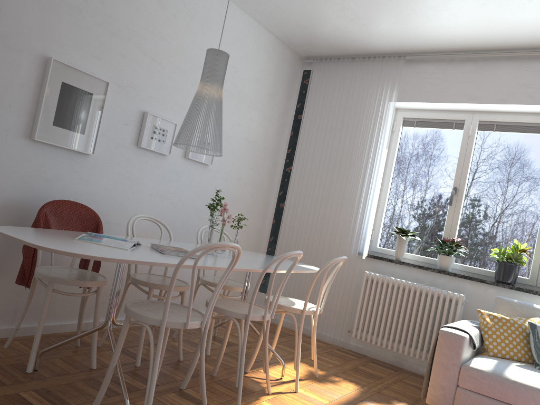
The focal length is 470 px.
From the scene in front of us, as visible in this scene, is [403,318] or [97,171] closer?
[97,171]

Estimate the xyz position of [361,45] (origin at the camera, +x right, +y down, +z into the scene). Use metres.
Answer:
(0.89, -1.61, 4.55)

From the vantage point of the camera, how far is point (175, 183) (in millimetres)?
3948

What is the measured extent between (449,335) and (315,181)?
7.49ft

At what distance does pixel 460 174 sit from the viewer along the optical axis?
436 cm

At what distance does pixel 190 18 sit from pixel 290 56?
1500 millimetres

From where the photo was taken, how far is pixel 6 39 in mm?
2703

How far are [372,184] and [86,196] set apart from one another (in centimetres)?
259

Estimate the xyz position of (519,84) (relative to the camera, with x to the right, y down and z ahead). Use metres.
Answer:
(2.13, -1.07, 3.99)

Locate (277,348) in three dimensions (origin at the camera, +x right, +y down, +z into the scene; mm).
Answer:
(66, 1181, 4013)

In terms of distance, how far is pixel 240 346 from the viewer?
259 cm

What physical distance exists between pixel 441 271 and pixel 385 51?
2.18 meters

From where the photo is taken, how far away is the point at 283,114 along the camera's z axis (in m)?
5.09

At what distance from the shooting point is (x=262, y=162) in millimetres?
4918

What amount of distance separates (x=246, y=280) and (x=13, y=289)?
1506mm

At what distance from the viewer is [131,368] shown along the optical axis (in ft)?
9.37

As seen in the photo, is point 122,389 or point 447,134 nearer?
point 122,389

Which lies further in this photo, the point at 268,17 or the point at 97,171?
the point at 268,17

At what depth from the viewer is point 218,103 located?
2681 mm

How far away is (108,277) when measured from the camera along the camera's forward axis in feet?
11.6

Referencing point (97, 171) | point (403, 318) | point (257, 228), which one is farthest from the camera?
point (257, 228)

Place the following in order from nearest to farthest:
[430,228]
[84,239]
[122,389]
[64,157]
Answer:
[122,389] < [84,239] < [64,157] < [430,228]

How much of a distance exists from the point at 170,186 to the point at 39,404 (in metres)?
2.06
